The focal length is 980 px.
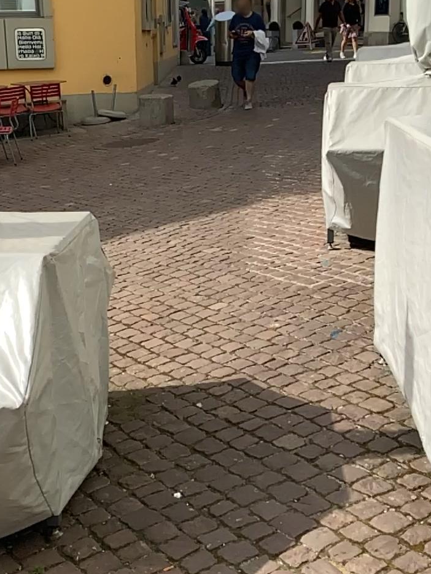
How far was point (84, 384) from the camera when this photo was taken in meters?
3.10

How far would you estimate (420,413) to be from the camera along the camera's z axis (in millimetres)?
2999

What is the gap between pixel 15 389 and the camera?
2554 mm

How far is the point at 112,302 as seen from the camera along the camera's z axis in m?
4.91

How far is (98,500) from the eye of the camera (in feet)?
10.1

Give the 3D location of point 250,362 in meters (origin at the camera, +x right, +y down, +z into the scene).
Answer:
(0.14, 0.31, 4.05)

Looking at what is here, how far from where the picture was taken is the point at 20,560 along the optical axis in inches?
109

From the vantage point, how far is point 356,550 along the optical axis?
265 centimetres

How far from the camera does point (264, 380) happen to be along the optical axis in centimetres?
386

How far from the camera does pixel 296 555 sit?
105 inches
